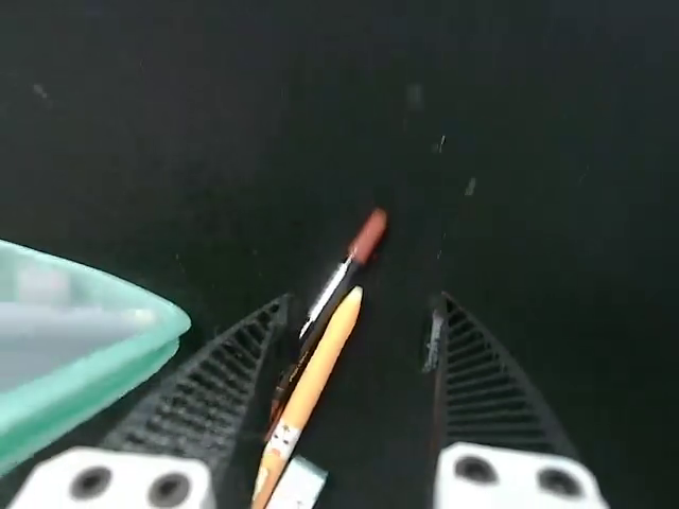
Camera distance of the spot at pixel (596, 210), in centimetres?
24.5 cm.

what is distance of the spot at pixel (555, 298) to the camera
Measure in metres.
0.233 m.

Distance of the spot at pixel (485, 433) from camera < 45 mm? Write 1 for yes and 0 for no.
0

